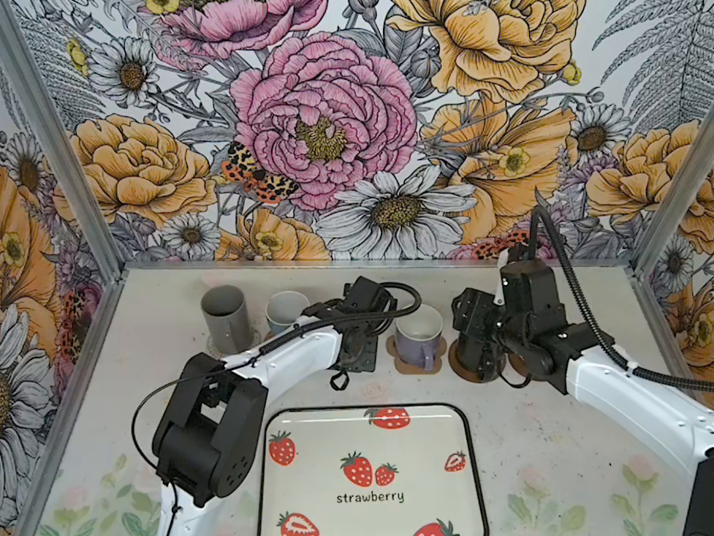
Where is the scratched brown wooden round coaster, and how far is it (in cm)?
(454, 352), 107.5 cm
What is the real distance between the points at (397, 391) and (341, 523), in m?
0.263
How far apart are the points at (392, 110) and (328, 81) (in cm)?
12.7
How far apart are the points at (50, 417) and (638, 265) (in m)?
1.278
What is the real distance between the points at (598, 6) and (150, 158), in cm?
83.4
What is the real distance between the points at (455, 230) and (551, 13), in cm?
45.7
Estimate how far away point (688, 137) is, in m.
1.058
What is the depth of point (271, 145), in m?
1.062
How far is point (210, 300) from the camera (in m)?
1.021
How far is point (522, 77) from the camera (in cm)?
97.0
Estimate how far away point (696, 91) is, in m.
0.989
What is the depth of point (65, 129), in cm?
103.0
